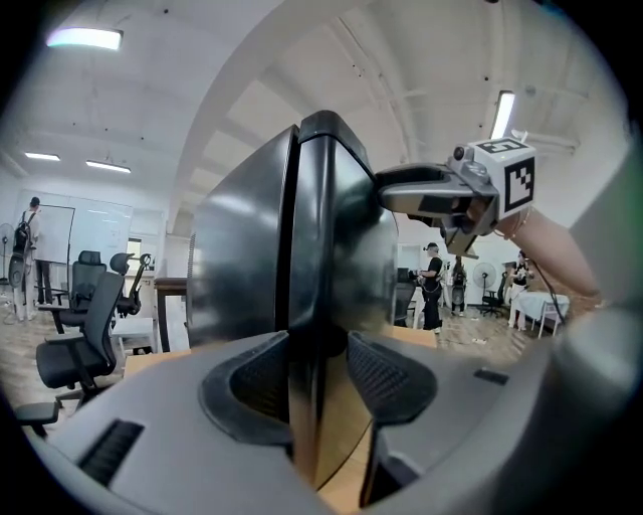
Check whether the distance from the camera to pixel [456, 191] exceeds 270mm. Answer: no
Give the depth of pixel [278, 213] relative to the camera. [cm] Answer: Pixel [278, 213] sits about 11.5cm away.
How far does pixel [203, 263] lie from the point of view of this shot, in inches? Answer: Its depth is about 7.7in.
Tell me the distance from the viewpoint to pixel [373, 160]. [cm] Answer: Somewhere near 321.1cm.
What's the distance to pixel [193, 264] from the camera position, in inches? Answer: It's about 10.2in away.
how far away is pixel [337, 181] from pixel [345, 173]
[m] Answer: Straight line: 0.015m.
